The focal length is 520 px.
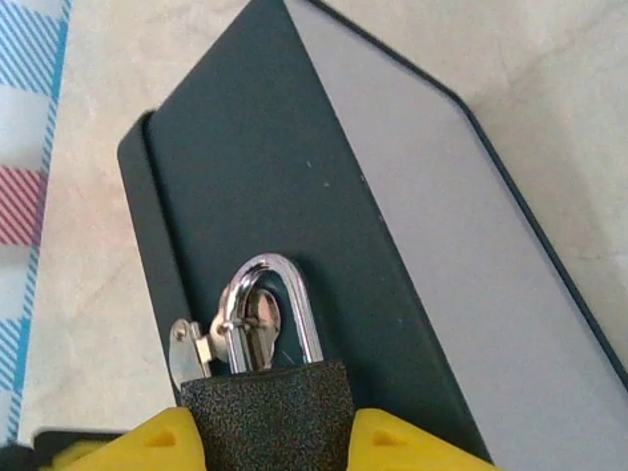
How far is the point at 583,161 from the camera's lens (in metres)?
0.200

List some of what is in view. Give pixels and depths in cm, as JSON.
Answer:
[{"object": "padlock", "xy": [269, 458], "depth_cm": 8.2}]

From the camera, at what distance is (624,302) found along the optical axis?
0.187 meters

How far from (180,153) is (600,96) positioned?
152 mm

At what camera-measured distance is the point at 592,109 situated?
19.9 cm

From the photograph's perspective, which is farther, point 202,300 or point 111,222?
point 111,222

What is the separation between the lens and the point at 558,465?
0.347 feet

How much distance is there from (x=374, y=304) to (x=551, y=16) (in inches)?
6.56

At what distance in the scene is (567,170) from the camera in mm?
203

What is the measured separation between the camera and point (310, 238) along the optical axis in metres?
0.115

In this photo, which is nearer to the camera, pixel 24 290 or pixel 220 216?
pixel 220 216

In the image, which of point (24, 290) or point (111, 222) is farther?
point (24, 290)

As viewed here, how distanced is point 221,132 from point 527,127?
133 millimetres

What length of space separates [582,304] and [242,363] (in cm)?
14.2

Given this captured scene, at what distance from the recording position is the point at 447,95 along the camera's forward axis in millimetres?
222

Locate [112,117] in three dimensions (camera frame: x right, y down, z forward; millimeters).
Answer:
(-177, -103, 447)

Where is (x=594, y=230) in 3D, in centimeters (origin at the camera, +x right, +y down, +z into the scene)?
(10.0, -0.2, 19.5)

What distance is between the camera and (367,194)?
109 millimetres
